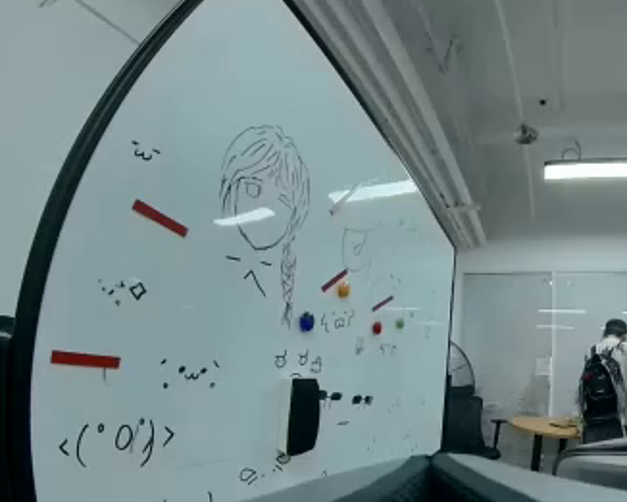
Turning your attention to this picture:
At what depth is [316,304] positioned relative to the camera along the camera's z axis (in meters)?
0.491

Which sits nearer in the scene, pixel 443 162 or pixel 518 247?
pixel 443 162

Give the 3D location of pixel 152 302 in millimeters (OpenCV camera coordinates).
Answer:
(-167, 46, 304)

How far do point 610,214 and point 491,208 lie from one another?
4.859ft

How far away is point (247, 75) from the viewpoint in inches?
16.35

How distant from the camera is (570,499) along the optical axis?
0.120ft

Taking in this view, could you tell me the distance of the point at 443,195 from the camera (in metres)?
2.508

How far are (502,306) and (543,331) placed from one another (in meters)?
0.539

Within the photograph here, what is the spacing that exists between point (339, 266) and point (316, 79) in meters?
0.344

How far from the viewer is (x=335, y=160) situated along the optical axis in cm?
56.2

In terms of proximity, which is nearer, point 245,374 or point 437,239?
point 245,374

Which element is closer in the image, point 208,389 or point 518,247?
point 208,389

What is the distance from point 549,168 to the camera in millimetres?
1911

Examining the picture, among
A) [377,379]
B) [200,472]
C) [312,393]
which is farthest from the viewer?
[377,379]

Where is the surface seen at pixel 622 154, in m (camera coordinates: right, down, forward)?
(3.043, -1.270, 1.946)

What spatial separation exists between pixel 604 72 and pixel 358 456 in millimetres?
3437

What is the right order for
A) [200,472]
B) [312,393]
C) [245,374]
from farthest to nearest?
[312,393]
[245,374]
[200,472]

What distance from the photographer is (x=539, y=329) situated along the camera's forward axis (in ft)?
7.636

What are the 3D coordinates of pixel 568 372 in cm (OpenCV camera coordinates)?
(249.5, 116.2, 196.9)

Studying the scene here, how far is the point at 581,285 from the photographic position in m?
2.204

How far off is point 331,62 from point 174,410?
624 mm

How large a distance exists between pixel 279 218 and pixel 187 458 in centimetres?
33.0

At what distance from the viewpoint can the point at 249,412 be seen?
361 mm
